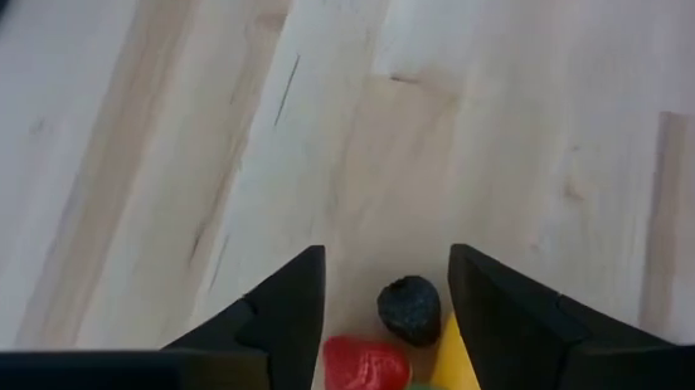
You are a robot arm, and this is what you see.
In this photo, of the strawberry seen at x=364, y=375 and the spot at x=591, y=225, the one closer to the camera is the strawberry seen at x=364, y=375.
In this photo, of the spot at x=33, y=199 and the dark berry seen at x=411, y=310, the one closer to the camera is the dark berry seen at x=411, y=310.
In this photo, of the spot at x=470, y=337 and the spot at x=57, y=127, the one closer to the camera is the spot at x=470, y=337.
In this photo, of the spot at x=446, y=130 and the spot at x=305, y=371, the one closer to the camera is the spot at x=305, y=371.
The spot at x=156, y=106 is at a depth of 7.5 inches.
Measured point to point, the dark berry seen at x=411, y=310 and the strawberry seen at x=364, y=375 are 1.1 inches apart.
